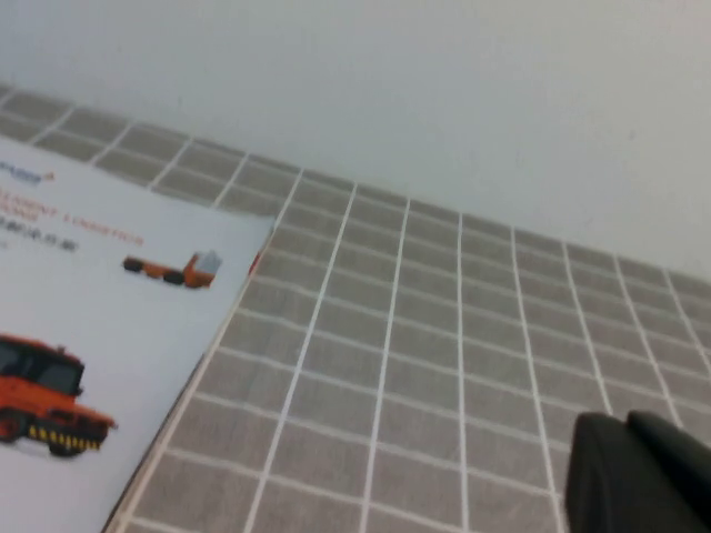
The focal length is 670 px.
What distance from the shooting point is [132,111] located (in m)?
0.578

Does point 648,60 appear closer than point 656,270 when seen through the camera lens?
Yes

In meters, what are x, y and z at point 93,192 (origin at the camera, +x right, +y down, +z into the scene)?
(-0.176, -0.060, 0.460)

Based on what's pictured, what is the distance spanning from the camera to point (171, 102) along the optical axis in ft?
1.873

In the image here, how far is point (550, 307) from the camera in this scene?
51.5 centimetres

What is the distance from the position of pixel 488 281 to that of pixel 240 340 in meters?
0.220

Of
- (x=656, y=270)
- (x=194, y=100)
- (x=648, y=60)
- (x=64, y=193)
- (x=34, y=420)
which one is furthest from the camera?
(x=656, y=270)

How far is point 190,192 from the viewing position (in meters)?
0.503

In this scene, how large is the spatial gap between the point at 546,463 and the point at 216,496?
0.182 meters

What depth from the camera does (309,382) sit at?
0.368 m

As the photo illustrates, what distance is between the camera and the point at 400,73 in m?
0.535

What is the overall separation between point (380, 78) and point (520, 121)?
118 mm

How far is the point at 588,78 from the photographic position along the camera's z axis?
52.1 cm

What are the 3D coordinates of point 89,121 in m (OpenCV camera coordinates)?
(-0.213, -0.129, 0.550)

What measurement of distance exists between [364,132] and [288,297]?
200mm

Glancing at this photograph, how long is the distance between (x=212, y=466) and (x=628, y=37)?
422mm

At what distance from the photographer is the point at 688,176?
56.1cm

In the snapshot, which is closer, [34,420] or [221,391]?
[34,420]

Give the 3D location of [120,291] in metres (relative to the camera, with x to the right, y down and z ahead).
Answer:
(-0.132, 0.006, 0.384)

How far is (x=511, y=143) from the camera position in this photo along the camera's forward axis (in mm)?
560

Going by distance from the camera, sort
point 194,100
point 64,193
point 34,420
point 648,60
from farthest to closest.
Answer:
point 194,100, point 648,60, point 64,193, point 34,420

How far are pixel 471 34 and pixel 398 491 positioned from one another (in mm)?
349

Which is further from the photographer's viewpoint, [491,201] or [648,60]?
[491,201]
